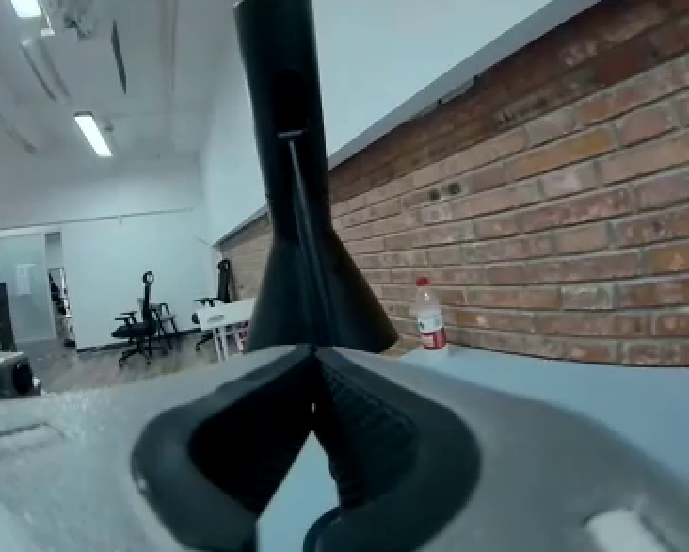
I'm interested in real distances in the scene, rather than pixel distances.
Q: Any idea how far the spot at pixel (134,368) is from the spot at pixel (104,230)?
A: roughly 219.1 cm
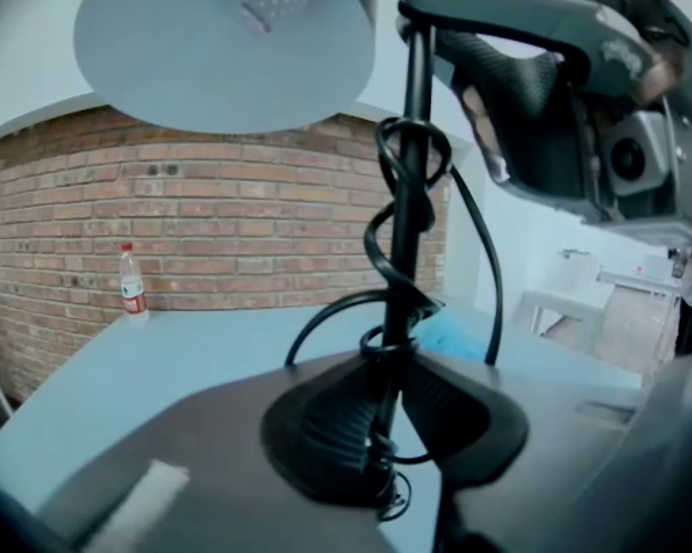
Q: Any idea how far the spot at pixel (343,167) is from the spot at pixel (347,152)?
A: roughly 5.7 cm
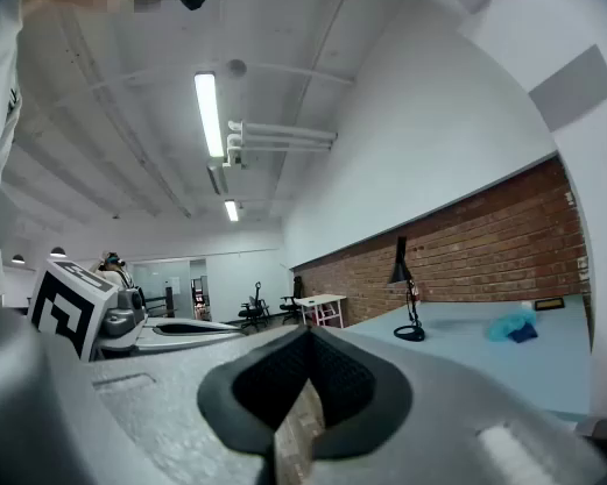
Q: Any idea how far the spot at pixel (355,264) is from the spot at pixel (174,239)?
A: roughly 521.4 cm
